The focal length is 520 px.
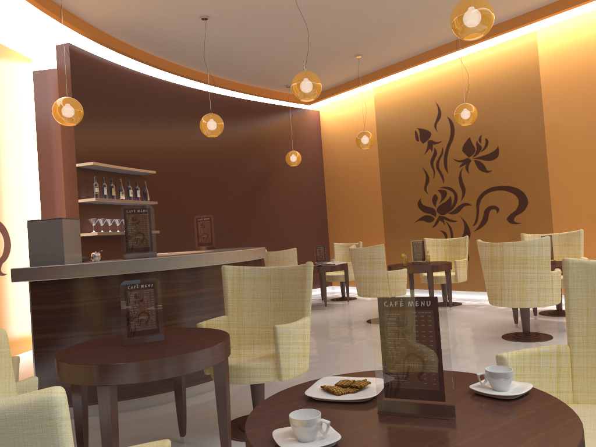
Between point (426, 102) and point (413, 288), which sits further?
point (426, 102)

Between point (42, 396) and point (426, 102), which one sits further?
point (426, 102)

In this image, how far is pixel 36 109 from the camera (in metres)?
7.34

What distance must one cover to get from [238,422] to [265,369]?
0.59m

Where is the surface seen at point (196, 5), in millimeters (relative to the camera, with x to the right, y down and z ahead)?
(-1205, -2585, 6122)

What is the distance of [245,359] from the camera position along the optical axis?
3.11m

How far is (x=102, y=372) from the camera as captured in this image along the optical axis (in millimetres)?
2276

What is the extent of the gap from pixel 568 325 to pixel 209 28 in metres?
6.05

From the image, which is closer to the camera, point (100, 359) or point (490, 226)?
point (100, 359)

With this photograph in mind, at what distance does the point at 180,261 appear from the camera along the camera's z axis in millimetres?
3925

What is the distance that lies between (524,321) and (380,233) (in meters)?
4.69

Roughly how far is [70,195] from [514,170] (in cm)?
621

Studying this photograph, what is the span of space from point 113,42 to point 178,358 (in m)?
5.73

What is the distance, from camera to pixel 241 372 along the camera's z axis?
298cm

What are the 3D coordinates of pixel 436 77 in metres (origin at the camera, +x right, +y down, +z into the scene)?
(2.33, -2.46, 8.67)

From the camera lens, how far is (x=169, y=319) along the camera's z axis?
3899 millimetres

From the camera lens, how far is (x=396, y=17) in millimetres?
6868

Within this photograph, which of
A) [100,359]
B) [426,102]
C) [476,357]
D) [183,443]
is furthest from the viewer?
[426,102]

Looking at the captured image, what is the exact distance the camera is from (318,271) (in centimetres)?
819

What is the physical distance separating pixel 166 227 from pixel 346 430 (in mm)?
6990

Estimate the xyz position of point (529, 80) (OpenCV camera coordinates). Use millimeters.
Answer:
(3355, -2080, 7484)

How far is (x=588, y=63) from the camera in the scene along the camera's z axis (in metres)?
6.87

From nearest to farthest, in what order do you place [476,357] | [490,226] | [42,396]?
[42,396] < [476,357] < [490,226]
